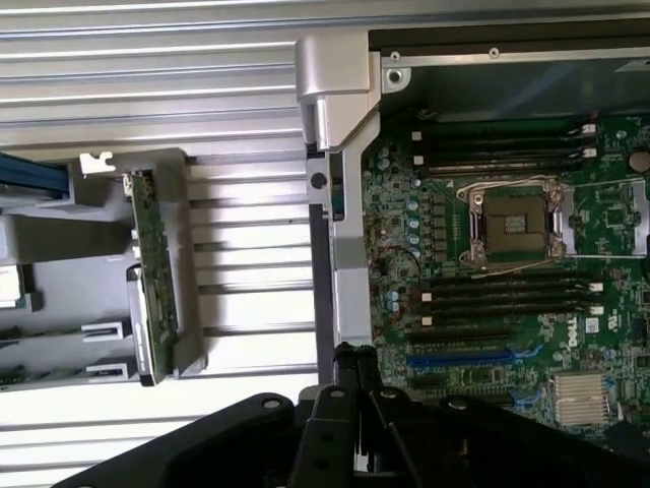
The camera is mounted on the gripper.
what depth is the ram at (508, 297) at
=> Its depth is about 35.2 cm.
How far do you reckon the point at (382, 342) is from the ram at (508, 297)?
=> roughly 11.8 cm
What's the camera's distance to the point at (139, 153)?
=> It's roughly 36.2 cm from the lens.
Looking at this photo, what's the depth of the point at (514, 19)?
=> Maybe 35.6 cm.
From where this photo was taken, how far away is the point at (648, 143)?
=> Close to 35.2 cm.
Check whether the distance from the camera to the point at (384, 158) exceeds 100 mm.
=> yes
